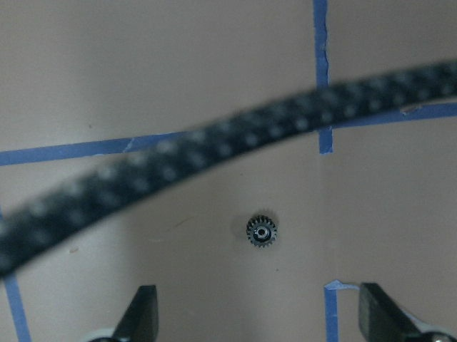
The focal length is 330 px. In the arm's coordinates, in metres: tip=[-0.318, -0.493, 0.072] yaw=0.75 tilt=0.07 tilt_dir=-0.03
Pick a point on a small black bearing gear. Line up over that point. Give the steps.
Small black bearing gear: pixel (260, 228)
Going straight down, the gripper lands at: (242, 229)
Gap right in the picture ≈ 0.013 m
Gap up in the picture ≈ 0.003 m
Picture right, in the arm's axes = (cos(yaw), sin(yaw)) = (cos(0.75), sin(0.75)) = (0.732, 0.682)
Picture up, in the arm's axes = (-sin(yaw), cos(yaw)) = (-0.682, 0.732)
Move = gap right × picture right + gap up × picture up = 0.013 × (0.732, 0.682) + 0.003 × (-0.682, 0.732) = (0.007, 0.011) m
Target = tip + move = (-0.318, -0.493) + (0.007, 0.011) = (-0.311, -0.482) m
Length of the move = √(0.007² + 0.011²) = 0.013 m
Lined up before the move (within 0.02 m)? 0.013 < 0.02, so yes
